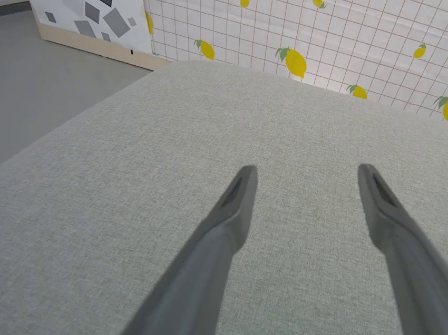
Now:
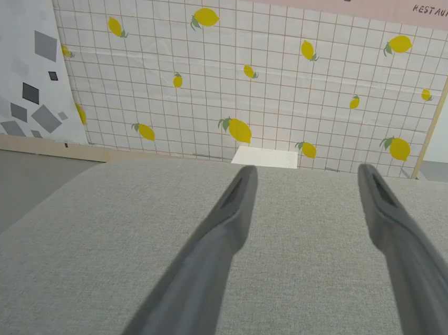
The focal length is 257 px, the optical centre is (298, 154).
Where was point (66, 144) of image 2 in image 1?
[131, 51]
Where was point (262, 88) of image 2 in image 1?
[327, 21]
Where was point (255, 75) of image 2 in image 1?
[323, 6]
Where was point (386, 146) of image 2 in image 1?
[440, 105]
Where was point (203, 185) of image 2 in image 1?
[279, 90]
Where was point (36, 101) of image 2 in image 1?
[109, 3]
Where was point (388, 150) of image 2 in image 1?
[441, 109]
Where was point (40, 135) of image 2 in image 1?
[109, 39]
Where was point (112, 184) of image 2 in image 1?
[199, 75]
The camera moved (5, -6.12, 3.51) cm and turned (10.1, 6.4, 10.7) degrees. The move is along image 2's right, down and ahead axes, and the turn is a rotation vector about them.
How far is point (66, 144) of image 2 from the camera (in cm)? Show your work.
Same point in image 1: (131, 51)
Lens distortion: too large to triangulate
Estimated depth ≈ 94.1 cm
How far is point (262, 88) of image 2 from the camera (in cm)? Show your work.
Same point in image 1: (327, 21)
Lens distortion: small
With the camera's turn undone = (327, 21) rotated by (-10.1, -6.4, -10.7) degrees = (278, 74)
Shift in x = 278 - 262 = 16 px
Pixels from centre = 278 - 298 = -20 px
Depth = (focal length · move right - pixels from centre · move ahead) / shift = (257 · 5 - (-20) · 3.51) / 16 = (1285 - (-70.2)) / 16 = 1355.2 / 16 = 84.7 cm
